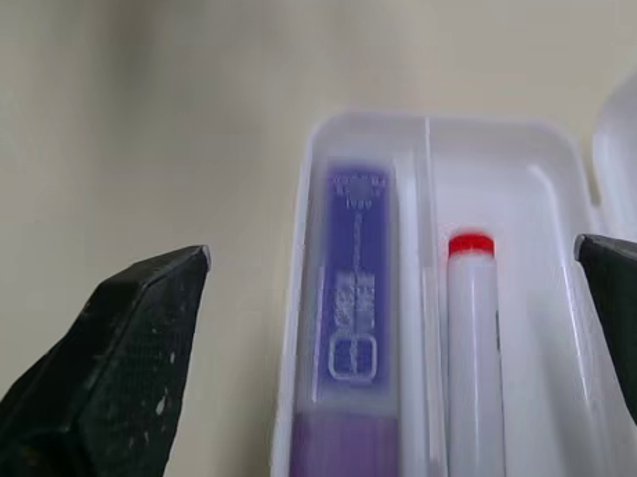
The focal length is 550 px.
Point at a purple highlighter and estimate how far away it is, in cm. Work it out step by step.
Location: (344, 436)
Edges: (299, 347), (397, 347)
Size in pixels = 397 - 299 = 98 px
Physical size ~ 2.7 cm
Depth = focal length * physical size / size in pixels = 550 * 2.7 / 98 = 15.2 cm
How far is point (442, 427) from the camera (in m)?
0.152
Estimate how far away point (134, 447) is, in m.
0.069
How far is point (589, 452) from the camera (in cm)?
15.2
